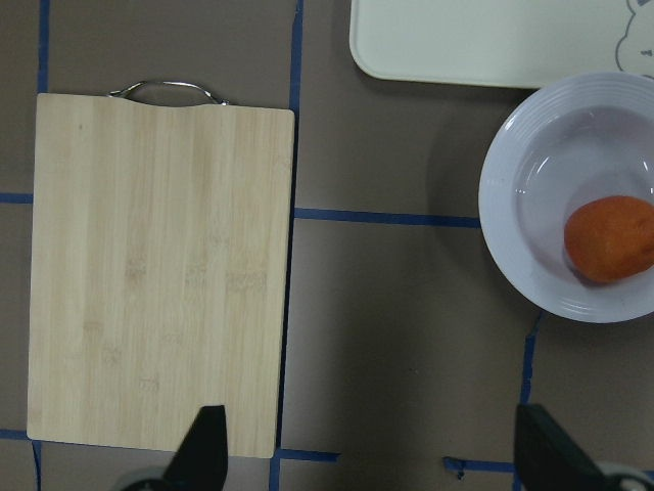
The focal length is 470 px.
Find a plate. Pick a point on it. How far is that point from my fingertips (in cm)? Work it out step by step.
Where the fingertips would meet: pixel (366, 417), depth ≈ 16.0 cm
Plate: pixel (575, 145), depth ≈ 44.5 cm
Ahead = object depth − fingertip depth = 44.5 − 16.0 = 28.5 cm
Right of the fingertips ≈ 21.8 cm
Down from the fingertips ≈ -15.2 cm
Straight-line distance = √(ahead² + right² + down²) = √(28.5² + 21.8² + (-15.2)²) = 39.0 cm
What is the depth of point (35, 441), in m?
0.462
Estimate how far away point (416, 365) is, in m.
0.461
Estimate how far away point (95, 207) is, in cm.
43.7
